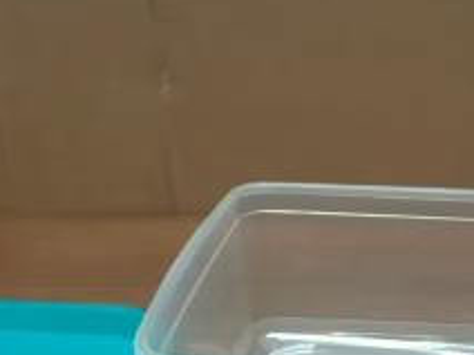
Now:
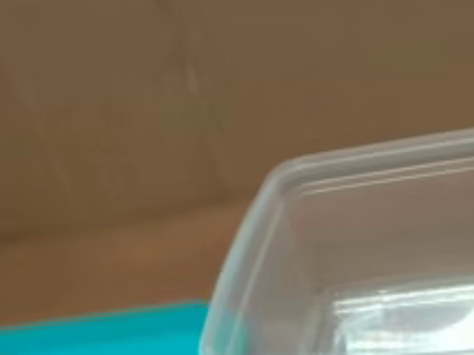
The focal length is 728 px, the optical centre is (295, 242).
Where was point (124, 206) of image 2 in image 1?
[68, 199]
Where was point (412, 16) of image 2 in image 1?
[391, 73]
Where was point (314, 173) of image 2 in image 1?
[274, 197]
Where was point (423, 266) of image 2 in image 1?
[361, 312]
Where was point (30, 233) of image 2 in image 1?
out of view
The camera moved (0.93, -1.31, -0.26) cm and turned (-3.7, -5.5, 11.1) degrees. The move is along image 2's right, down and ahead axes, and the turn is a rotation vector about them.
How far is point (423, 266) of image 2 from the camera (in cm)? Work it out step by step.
In image 1: (361, 312)
Lens distortion: small
With the camera's turn undone = (361, 312) rotated by (3.7, 5.5, -11.1) degrees = (439, 245)
Shift in y = 245 − 266 = -21 px
Pixels from centre = 245 − 242 = 3 px
Depth = (focal length × move down − pixels from centre × move ahead) ÷ shift = (728 × (-1.31) − 3 × (-0.26)) ÷ (-21) = (-953.68 − (-0.78)) ÷ (-21) = -952.9 ÷ (-21) = 45.4 cm
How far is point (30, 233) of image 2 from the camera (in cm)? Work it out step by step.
In image 1: out of view, so can't triangulate
Depth ≈ 69.1 cm
